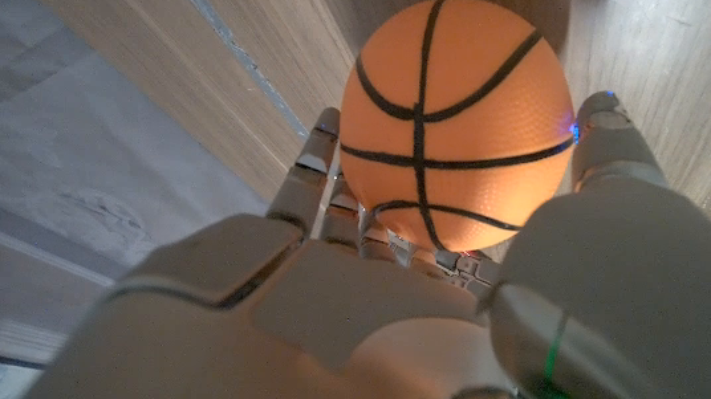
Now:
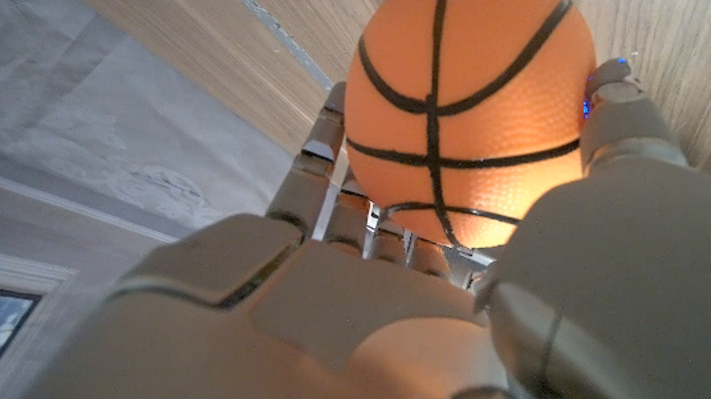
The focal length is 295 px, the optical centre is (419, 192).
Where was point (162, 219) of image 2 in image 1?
[86, 250]
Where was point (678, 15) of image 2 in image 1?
[641, 115]
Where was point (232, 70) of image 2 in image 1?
[203, 102]
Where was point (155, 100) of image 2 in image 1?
[112, 120]
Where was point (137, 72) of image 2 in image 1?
[97, 89]
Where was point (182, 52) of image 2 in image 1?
[152, 77]
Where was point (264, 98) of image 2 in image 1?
[234, 134]
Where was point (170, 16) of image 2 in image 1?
[144, 41]
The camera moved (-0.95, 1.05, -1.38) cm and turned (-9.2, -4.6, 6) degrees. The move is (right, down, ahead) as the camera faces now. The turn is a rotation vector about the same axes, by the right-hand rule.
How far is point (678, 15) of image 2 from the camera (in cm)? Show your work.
Match in image 1: (641, 115)
Lens distortion: small, but non-square pixels can throw off triangulation
Depth ≈ 16.3 cm
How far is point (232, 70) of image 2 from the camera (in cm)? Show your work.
Match in image 1: (203, 102)
Lens distortion: small, but non-square pixels can throw off triangulation
Depth ≈ 37.5 cm
